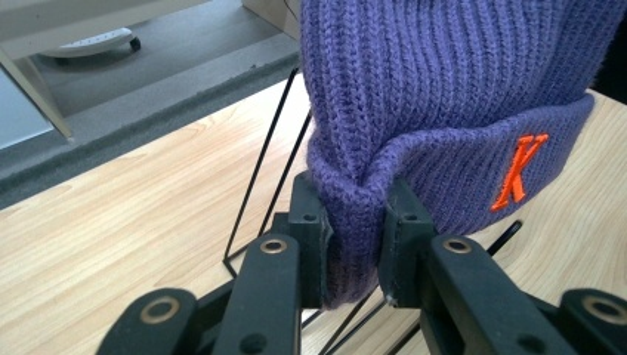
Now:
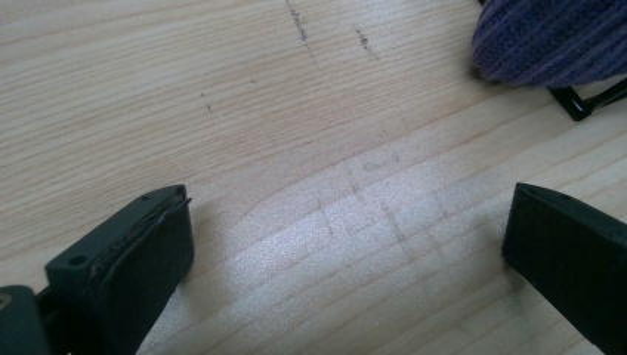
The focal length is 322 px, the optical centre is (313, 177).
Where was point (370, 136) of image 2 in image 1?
out of view
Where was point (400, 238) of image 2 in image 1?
out of view
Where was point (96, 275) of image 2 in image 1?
on the gripper
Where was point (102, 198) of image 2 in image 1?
out of view
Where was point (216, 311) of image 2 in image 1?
out of view
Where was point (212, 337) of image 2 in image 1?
out of view
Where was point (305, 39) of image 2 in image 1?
out of view
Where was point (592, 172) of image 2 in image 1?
out of view
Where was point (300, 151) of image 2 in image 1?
out of view
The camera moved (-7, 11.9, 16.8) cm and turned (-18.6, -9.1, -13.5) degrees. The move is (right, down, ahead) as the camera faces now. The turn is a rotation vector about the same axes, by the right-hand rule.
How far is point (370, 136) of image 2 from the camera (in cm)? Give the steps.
Match in image 1: out of view, so can't triangulate
Depth ≈ 11.3 cm
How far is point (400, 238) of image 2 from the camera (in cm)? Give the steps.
Match in image 1: out of view, so can't triangulate
Depth ≈ 10.1 cm
